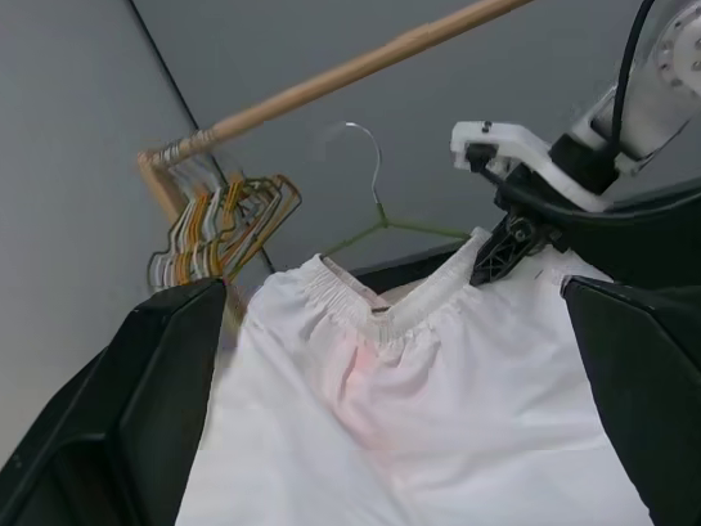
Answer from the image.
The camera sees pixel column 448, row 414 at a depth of 360 mm.
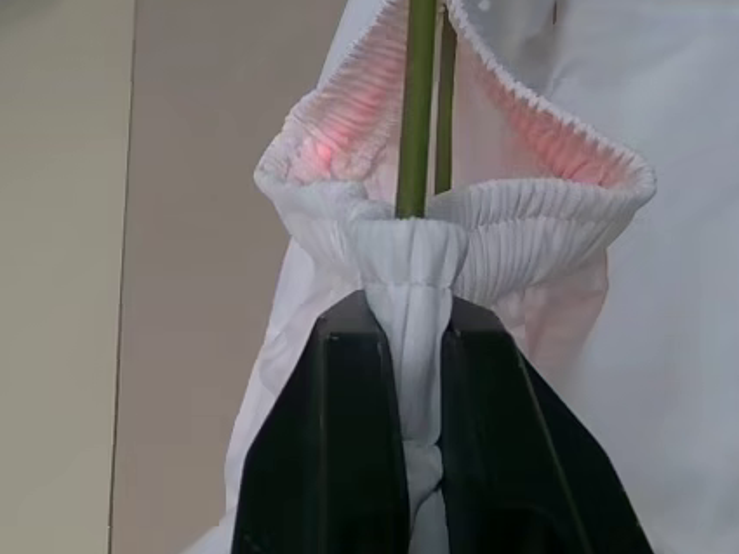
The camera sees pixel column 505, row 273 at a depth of 100 mm.
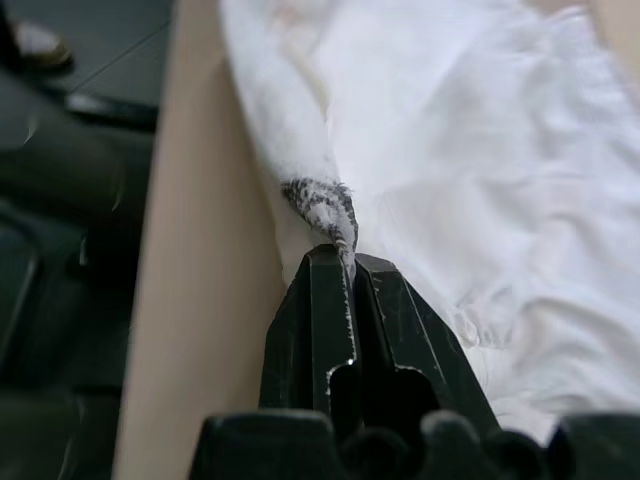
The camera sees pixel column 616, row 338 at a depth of 176 mm.
